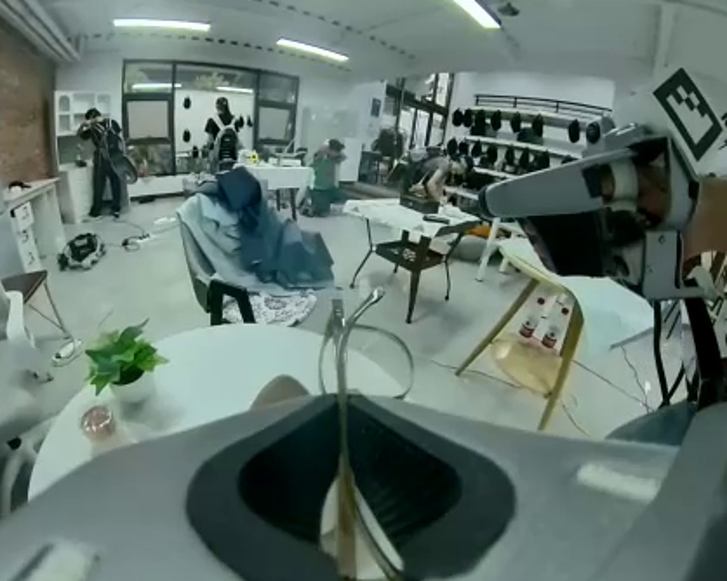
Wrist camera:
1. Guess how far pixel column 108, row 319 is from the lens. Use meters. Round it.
1.14 meters
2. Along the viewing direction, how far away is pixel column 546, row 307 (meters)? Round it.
1.07 meters
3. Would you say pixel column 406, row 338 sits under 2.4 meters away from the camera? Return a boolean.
True
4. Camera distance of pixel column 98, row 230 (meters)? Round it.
2.08 meters
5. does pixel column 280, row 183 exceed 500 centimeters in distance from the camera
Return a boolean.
False
